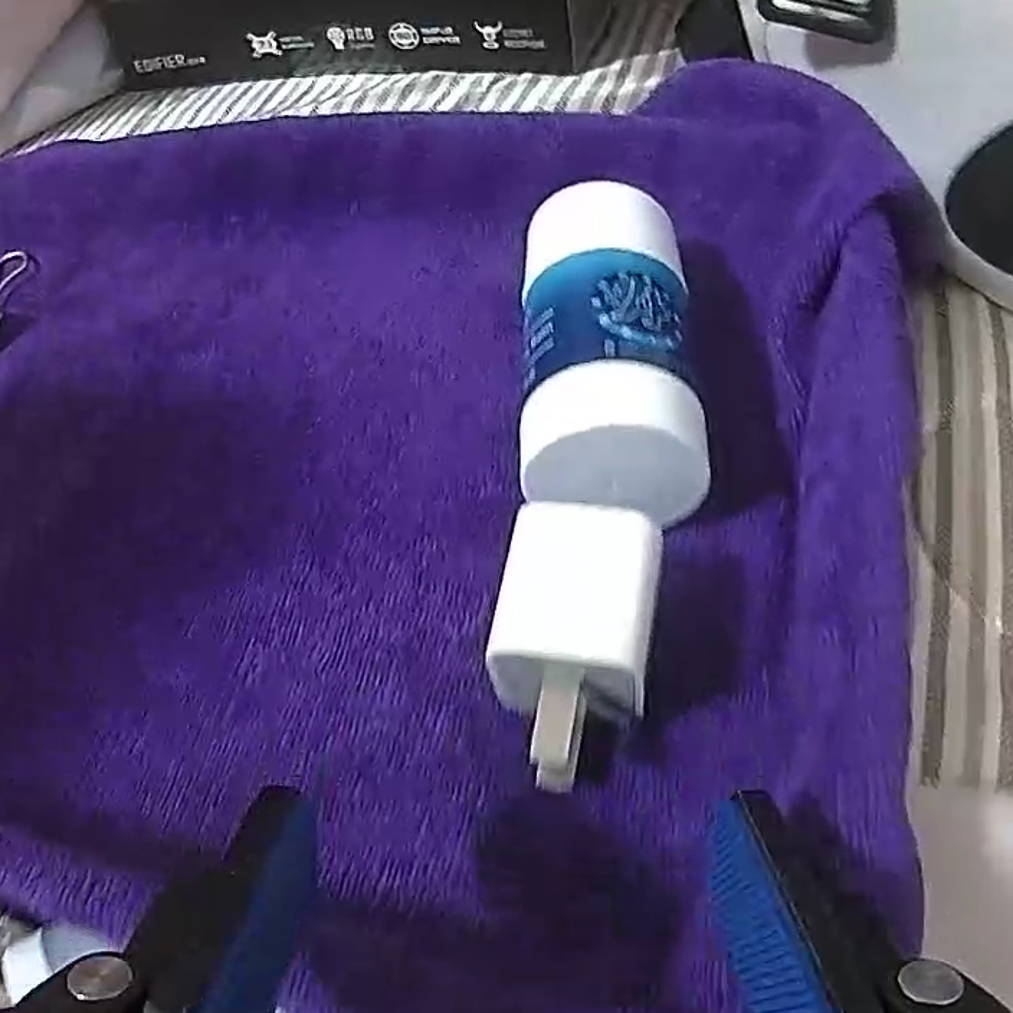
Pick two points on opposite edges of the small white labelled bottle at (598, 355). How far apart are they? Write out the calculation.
Actual size ≈ 3.2 cm
Edge pixels: (524, 355), (689, 355)
Size in the image = 689 - 524 = 165 px
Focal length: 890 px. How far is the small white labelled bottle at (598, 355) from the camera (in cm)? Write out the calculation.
Distance = focal length × actual size / size in the image = 890 × 3.2 / 165 = 17.3 cm
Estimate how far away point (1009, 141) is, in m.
0.159
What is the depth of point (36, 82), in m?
0.311
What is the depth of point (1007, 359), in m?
0.198
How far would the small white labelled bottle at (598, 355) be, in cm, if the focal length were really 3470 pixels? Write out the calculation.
Distance = focal length × actual size / size in the image = 3470 × 3.2 / 165 = 67.3 cm
